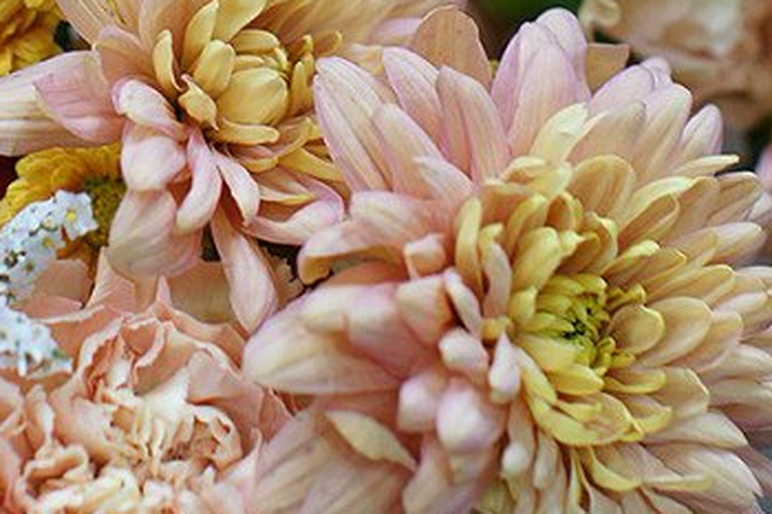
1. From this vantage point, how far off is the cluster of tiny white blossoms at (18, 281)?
around 15.1 inches
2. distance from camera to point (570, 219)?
around 14.7 inches
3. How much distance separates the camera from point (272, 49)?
around 15.8 inches
